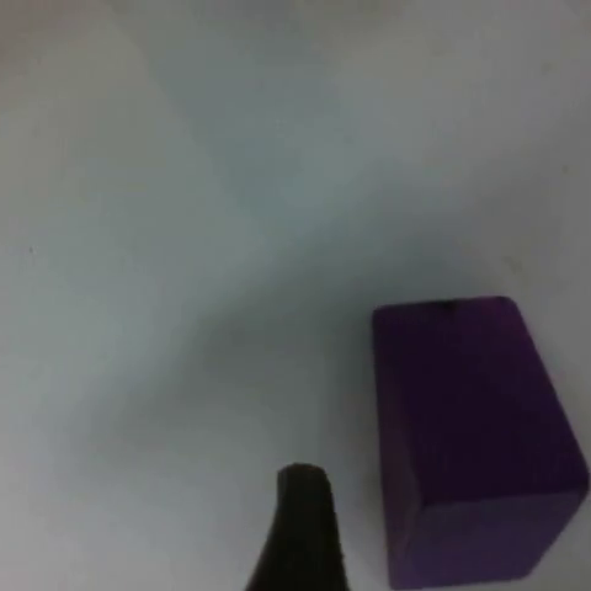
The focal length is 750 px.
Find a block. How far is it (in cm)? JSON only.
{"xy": [472, 443], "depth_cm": 12.6}
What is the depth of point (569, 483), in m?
0.120
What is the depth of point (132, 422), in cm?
15.0
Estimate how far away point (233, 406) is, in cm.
15.1
